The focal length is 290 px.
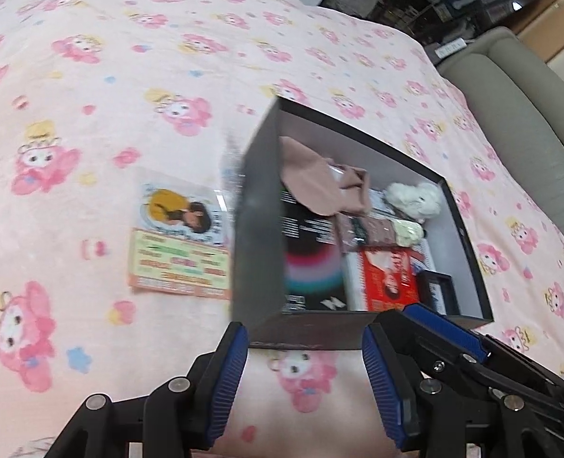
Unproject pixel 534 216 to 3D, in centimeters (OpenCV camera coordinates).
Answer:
(62.5, -5.0, 53.0)

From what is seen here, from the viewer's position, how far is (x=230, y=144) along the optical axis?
1.159 ft

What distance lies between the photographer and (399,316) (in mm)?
124

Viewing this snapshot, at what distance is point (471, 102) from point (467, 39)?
0.449m

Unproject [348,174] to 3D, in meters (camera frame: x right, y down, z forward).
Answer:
(0.079, -0.067, 0.344)

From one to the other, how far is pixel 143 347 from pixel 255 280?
10.8cm

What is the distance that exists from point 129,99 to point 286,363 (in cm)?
35.8

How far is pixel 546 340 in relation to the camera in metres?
0.372

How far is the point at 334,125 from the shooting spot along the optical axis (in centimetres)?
32.3

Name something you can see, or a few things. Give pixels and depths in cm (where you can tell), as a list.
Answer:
- grey padded headboard (556, 150)
- black open box (256, 249): 22.9 cm
- printed slip (180, 268): 24.9 cm
- cartoon card (182, 214): 27.7 cm
- pink blanket (65, 135): 24.5 cm

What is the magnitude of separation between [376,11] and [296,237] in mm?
1936

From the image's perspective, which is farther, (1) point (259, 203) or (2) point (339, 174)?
(2) point (339, 174)

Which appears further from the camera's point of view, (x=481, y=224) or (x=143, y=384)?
(x=481, y=224)

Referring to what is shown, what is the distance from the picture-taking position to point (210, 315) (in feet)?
0.797

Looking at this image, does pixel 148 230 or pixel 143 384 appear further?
pixel 148 230

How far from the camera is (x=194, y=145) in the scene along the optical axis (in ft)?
1.073

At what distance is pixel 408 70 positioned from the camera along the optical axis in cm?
82.5

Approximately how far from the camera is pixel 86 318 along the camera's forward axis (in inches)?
7.41
